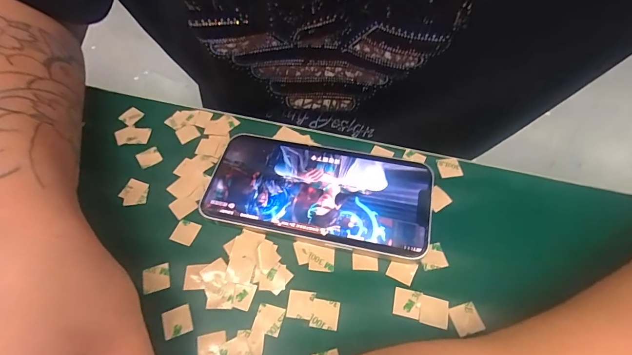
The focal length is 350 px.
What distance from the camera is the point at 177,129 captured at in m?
0.273

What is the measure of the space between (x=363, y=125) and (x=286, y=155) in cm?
7.2

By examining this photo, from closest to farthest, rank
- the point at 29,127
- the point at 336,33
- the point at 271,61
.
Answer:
1. the point at 29,127
2. the point at 336,33
3. the point at 271,61

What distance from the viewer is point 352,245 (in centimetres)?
21.1

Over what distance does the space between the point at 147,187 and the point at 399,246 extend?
0.572 ft

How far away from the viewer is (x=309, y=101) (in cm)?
27.2

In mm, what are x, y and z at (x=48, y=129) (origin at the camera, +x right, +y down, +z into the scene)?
(-151, -27, 199)

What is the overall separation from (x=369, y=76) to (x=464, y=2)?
8.4 cm

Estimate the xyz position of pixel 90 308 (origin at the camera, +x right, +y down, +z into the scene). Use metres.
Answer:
(-0.090, 0.053, 0.142)

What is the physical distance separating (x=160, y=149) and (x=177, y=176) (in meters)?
0.032

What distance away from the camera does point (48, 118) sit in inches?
8.03

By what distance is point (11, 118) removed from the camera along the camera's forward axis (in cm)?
18.7

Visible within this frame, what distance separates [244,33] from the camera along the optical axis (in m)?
0.224

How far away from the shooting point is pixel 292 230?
0.711 ft

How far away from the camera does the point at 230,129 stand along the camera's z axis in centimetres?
27.2

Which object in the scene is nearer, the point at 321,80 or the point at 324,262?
the point at 324,262

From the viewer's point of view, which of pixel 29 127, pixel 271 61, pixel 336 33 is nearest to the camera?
pixel 29 127

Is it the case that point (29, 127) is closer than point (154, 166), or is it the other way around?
point (29, 127)

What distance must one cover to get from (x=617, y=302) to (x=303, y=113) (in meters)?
0.224

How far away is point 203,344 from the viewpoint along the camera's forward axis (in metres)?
0.188

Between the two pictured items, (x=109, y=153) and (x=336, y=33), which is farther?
(x=109, y=153)

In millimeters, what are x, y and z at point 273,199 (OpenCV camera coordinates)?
(-28, 14, 228)

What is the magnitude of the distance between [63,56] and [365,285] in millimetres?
258
